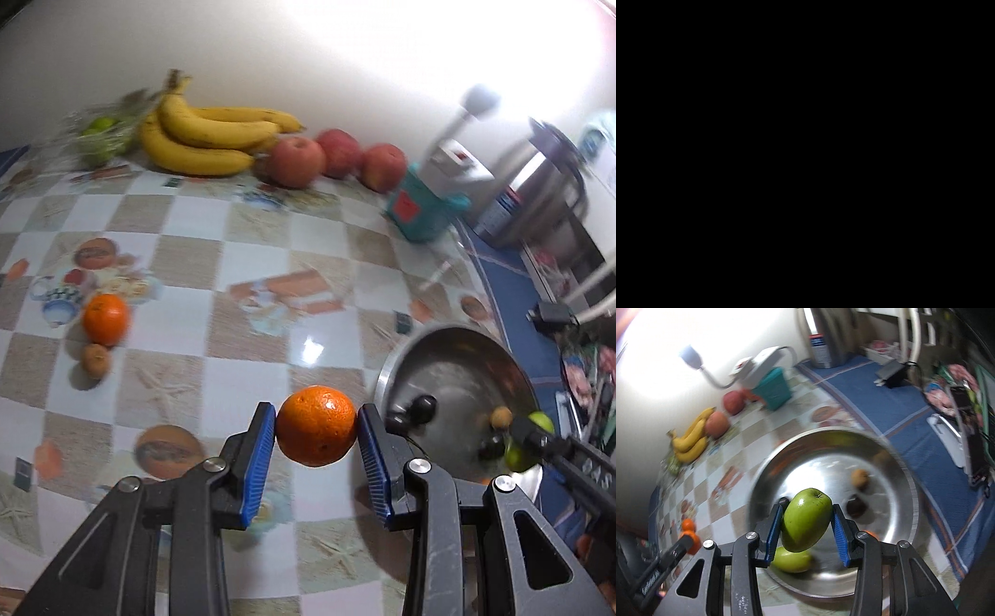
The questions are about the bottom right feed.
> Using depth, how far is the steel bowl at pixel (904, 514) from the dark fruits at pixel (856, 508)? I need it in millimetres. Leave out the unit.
64
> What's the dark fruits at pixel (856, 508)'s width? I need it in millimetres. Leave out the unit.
24
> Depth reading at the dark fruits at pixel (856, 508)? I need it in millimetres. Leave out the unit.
162
